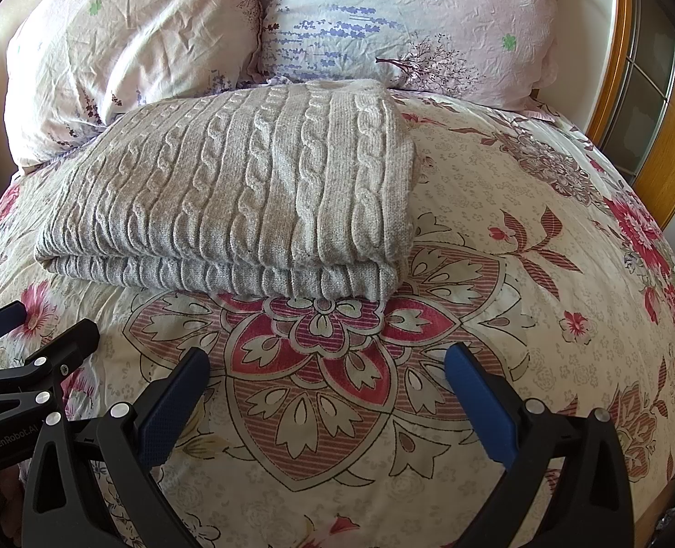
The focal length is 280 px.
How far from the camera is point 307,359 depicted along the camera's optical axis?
0.116 meters

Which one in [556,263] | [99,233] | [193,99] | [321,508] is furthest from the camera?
[193,99]

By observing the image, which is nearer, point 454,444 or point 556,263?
point 454,444

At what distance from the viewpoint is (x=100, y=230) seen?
0.347 feet

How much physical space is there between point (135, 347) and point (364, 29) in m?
0.363

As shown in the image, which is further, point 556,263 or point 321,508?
point 556,263

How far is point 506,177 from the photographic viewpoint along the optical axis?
20.1 cm

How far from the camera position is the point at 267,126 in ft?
0.434

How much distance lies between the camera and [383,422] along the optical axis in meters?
0.100

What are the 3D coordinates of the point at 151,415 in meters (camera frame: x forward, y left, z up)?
(0.060, 0.052, -0.041)

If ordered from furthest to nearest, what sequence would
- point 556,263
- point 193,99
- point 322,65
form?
point 322,65 > point 193,99 > point 556,263

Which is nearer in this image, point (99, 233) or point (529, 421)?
point (529, 421)

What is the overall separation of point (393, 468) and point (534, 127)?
44.1cm

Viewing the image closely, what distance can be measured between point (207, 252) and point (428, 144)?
0.208 m

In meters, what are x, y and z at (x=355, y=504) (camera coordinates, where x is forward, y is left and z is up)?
(0.079, -0.007, -0.086)

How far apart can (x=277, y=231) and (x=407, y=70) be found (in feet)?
1.025

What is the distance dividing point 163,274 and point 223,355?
0.177ft

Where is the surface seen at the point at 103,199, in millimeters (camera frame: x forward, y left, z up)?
(110, 127, 40)

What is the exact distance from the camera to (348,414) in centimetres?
10.2

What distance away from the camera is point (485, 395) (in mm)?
76

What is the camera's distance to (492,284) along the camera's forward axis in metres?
0.137

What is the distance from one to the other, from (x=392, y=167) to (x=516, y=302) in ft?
0.318

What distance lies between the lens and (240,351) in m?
0.116
